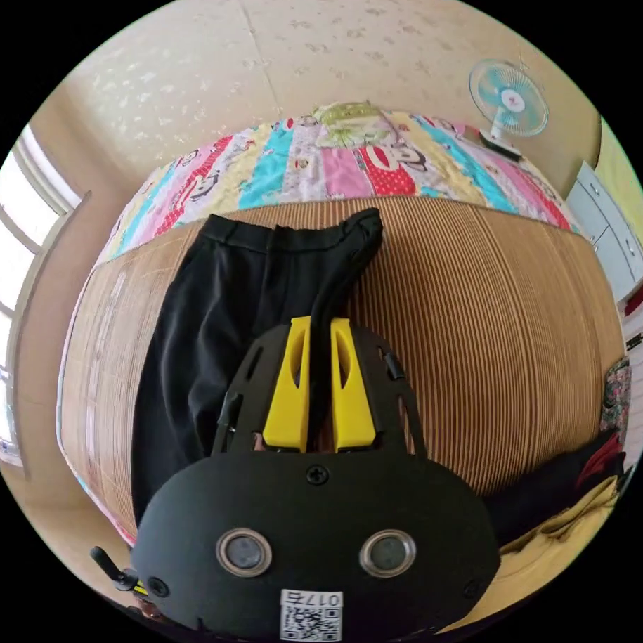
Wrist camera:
Input: Depth of the spot at column 482, row 284 from the viewer (mm)? Digits only.
Output: 308
Input: If I'm looking through this camera, how far away is the spot at column 159, row 228 (mm)? Digits only.
Output: 534
Input: the depth at the spot at column 440, row 438 (mm)? Digits only.
Output: 231
Input: Depth estimate for the spot at column 310, row 258, please. Answer in mm. Digits only.
Output: 336
Input: If I'm looking through this camera, how far away is the spot at column 486, row 282 (mm)? Digits only.
Output: 308
